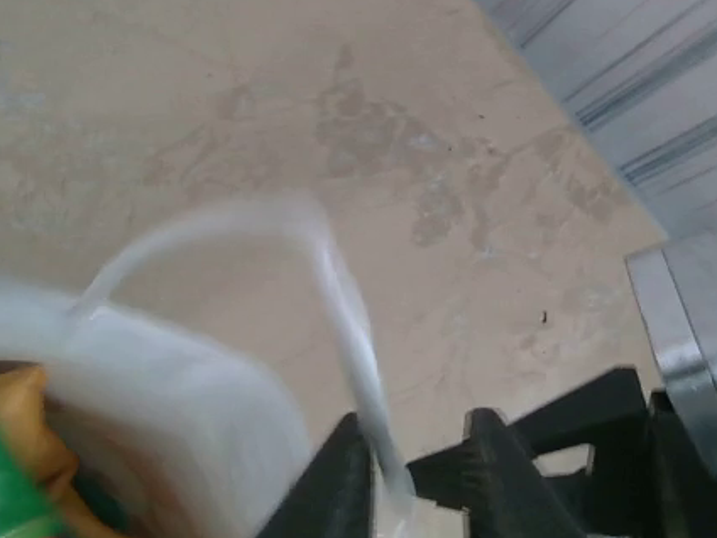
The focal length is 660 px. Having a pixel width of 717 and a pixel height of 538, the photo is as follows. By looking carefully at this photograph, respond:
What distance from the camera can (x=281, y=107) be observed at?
0.483m

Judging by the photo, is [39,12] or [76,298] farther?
[39,12]

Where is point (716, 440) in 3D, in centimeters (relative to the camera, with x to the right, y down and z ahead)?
(7.4, 3.5, 13.3)

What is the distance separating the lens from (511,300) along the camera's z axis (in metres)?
0.521

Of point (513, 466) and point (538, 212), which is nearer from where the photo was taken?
point (513, 466)

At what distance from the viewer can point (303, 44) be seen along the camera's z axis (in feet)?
1.658

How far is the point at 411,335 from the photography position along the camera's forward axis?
0.477 metres

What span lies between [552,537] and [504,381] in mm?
449

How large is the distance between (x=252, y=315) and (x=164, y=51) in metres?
0.194

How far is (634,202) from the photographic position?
24.05 inches

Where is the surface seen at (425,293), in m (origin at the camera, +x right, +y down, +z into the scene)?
(0.050, 0.018, 0.491)

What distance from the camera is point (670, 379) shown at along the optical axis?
131mm

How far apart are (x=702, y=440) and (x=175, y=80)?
1.352ft

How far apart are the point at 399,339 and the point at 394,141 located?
0.156 metres

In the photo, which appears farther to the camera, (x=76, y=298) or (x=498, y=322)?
(x=498, y=322)

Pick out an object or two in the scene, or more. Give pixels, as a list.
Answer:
- white string handle [355,354]
- paper bag [200,386]

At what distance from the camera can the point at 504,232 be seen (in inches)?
21.12

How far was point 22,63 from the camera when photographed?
0.418 meters
